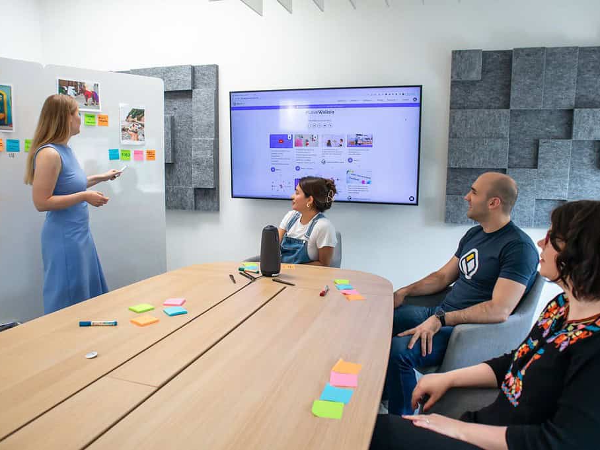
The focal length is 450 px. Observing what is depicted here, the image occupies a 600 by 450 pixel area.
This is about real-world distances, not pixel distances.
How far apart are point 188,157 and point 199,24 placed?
1095mm

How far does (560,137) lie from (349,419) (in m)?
2.79

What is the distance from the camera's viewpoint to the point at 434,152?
10.9ft

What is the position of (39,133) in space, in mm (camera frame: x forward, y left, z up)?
(2521, 1455, 510)

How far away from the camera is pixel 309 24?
348 centimetres

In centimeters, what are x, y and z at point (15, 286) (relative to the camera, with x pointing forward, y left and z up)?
(288, 182, -39)

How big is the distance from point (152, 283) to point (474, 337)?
1.43 m

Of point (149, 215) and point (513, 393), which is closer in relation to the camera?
point (513, 393)

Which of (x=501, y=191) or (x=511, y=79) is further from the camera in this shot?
(x=511, y=79)

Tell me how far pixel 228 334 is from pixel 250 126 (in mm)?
2385

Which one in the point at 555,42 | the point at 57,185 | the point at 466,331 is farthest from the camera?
the point at 555,42

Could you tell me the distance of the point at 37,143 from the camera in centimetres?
252

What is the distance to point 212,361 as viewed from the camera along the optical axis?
131 centimetres

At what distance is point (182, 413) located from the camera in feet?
3.41

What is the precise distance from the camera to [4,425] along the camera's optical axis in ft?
3.19

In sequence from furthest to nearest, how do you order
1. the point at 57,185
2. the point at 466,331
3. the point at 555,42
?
the point at 555,42 → the point at 57,185 → the point at 466,331

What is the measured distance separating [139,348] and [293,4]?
118 inches

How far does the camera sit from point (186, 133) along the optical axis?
388 centimetres

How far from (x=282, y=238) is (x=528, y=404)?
192cm

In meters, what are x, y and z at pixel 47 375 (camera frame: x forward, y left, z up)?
(1.19, 0.67, -0.40)

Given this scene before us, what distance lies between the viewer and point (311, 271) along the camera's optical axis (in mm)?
2448

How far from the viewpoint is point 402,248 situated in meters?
3.47

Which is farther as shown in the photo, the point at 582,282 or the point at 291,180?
the point at 291,180
